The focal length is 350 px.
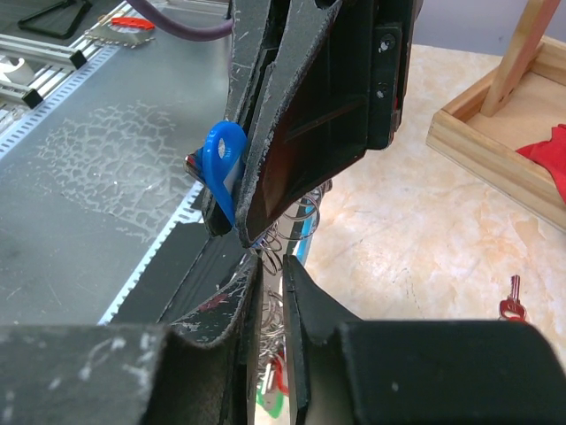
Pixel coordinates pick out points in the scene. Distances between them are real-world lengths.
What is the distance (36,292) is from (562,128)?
2.177ft

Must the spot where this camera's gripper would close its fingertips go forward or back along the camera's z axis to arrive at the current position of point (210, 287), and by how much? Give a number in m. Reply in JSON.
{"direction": "forward", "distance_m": 0.251}

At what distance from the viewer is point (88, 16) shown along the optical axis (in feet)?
8.13

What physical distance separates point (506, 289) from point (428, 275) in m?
0.08

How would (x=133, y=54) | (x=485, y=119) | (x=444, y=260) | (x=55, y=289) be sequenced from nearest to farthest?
(x=444, y=260)
(x=55, y=289)
(x=485, y=119)
(x=133, y=54)

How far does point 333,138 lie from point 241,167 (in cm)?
5.7

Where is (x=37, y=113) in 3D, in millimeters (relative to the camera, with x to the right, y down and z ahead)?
(-432, -179, 604)

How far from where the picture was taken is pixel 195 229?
0.44 meters

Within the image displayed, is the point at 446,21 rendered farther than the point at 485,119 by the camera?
Yes

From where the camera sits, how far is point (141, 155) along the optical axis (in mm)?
520

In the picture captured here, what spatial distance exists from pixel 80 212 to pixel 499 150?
0.54 m

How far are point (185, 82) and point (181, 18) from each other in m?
0.23

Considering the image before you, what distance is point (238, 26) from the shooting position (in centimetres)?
11.8

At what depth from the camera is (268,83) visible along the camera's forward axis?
0.11 metres

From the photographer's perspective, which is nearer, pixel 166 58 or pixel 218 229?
pixel 218 229

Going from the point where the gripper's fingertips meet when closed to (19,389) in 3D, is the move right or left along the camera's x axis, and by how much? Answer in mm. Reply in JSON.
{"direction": "left", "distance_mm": 19}

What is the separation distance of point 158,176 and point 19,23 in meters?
3.00

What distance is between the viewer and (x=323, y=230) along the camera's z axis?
42.5 cm

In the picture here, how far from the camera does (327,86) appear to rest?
0.14 meters

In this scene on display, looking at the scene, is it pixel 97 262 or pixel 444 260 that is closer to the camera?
pixel 444 260

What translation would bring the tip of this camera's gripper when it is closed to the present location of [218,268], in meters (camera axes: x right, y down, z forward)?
(-0.072, 0.043, 0.262)

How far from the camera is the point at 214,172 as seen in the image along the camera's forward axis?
0.331 feet

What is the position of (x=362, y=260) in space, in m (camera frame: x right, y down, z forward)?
(0.091, 0.052, 0.398)

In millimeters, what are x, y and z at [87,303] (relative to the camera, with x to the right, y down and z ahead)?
(-230, 103, 403)

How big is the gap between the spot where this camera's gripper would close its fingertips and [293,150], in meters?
0.05

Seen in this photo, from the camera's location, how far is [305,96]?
0.12m

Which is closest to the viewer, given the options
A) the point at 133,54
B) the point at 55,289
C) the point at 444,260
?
the point at 444,260
